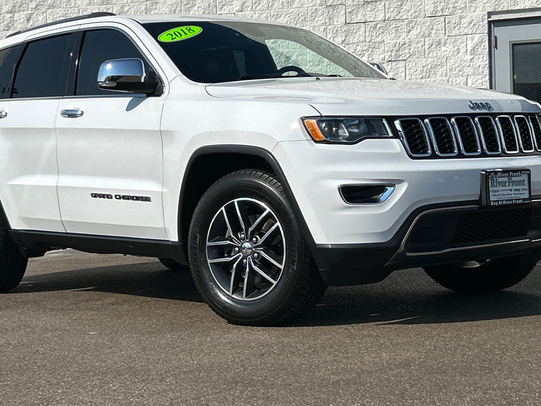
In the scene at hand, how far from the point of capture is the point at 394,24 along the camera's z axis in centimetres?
1059

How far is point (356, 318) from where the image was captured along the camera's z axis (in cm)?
539

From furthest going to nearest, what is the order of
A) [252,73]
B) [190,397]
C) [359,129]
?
[252,73], [359,129], [190,397]

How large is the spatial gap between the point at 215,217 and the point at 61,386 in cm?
148

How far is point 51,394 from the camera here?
3958 mm

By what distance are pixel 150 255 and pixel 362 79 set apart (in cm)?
171

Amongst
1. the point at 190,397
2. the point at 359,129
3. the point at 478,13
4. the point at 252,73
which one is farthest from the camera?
the point at 478,13

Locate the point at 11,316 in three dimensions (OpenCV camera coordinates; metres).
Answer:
(-1.60, 0.70, 5.93)

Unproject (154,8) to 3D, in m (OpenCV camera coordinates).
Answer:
(-1.40, -2.35, 11.47)

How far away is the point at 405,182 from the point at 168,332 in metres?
1.54

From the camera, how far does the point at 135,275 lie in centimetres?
801

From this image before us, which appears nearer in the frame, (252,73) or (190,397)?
(190,397)

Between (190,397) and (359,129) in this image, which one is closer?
(190,397)

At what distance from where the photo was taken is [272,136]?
4.94 meters

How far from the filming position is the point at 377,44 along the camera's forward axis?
1070cm

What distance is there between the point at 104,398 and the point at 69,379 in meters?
0.41

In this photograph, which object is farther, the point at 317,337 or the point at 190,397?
the point at 317,337

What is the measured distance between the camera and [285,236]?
16.2 feet

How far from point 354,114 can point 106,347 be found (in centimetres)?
172

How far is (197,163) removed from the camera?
213 inches

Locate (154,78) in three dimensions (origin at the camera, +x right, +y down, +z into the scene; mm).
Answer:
(-694, -741, 5682)

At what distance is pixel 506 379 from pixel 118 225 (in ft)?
9.16

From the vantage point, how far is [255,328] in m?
5.18
